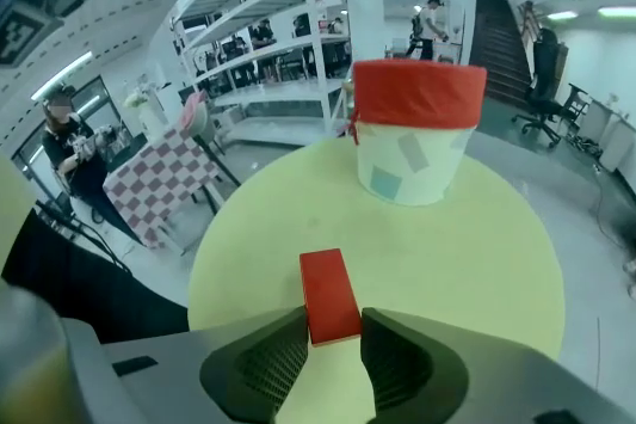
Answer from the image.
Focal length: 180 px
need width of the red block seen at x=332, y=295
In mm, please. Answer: The red block seen at x=332, y=295 is roughly 35 millimeters across.
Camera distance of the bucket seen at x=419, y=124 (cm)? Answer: In camera coordinates, the bucket seen at x=419, y=124 has a depth of 16.8 centimeters.
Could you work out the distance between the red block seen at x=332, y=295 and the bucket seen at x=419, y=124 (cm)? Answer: A straight line from the red block seen at x=332, y=295 to the bucket seen at x=419, y=124 would be 18.3 centimeters long.
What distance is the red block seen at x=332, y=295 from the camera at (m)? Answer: The red block seen at x=332, y=295 is at a depth of 0.120 meters.
